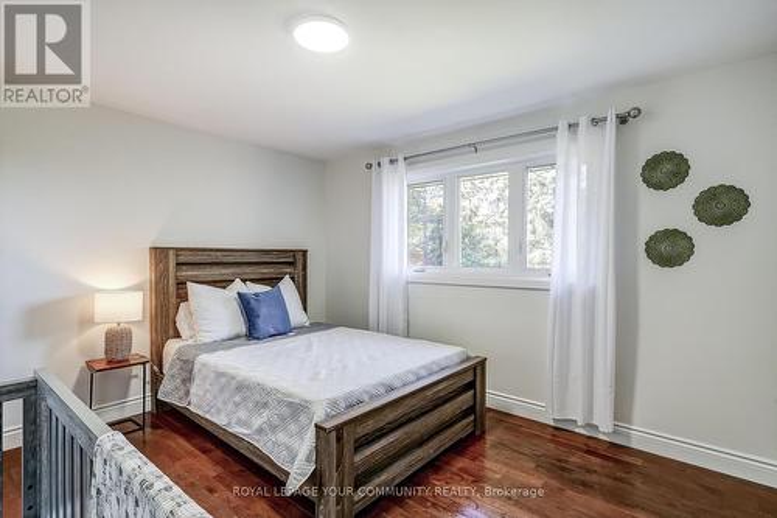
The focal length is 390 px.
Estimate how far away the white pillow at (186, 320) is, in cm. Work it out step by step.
Endpoints: (181, 302), (190, 339)
Actual span ≈ 30.7 cm
Span in pixels = √((190 - 181)² + (339 - 302)²) = 38 px
Depth = focal length × actual span / span in pixels = 390 × 30.7 / 38 = 315.1 cm
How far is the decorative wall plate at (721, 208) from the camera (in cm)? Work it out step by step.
Endpoints: (692, 205), (751, 205)
Actual span ≈ 34.1 cm
Span in pixels = 751 - 692 = 59 px
Depth = focal length × actual span / span in pixels = 390 × 34.1 / 59 = 225.4 cm
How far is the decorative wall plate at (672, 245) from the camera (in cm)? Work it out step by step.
Endpoints: (644, 248), (695, 248)
Actual span ≈ 31.6 cm
Span in pixels = 695 - 644 = 51 px
Depth = focal length × actual span / span in pixels = 390 × 31.6 / 51 = 241.6 cm
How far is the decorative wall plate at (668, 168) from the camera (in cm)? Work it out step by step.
Endpoints: (640, 171), (690, 171)
Actual span ≈ 31.1 cm
Span in pixels = 690 - 640 = 50 px
Depth = focal length × actual span / span in pixels = 390 × 31.1 / 50 = 242.6 cm
